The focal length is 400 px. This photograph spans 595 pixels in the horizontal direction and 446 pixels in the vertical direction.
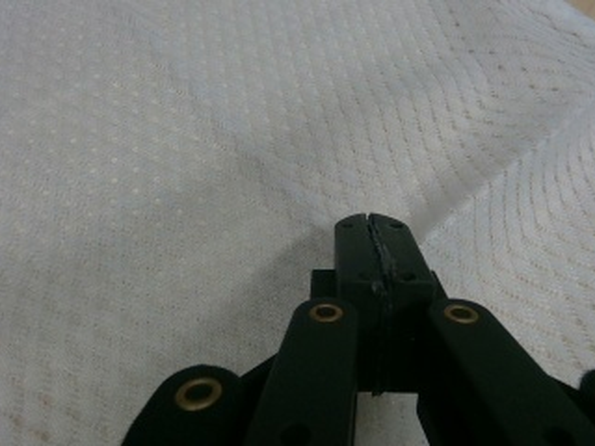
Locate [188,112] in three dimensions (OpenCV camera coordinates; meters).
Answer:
(-0.036, -0.037, 0.138)

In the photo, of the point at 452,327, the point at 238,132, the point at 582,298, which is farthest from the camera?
the point at 238,132

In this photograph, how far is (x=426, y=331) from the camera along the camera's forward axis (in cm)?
7.1

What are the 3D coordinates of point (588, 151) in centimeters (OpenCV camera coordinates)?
(10.1, -2.5, 13.0)

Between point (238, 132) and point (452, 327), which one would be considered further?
point (238, 132)

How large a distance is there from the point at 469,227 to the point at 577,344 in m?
0.042

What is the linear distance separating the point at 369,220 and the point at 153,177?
0.223 ft

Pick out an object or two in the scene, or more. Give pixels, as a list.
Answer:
- mesh (170,140)

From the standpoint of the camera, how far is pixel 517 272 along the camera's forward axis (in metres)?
0.111

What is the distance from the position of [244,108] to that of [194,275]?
6.0cm

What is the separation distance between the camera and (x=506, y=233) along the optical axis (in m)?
0.117

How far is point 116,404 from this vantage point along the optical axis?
0.328ft

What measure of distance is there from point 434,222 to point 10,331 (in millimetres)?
118

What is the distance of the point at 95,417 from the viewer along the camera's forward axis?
9.9cm

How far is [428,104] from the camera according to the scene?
0.139 metres

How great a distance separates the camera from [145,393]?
10.1cm

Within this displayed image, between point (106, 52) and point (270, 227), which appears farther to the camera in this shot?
point (106, 52)

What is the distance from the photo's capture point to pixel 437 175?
127 millimetres
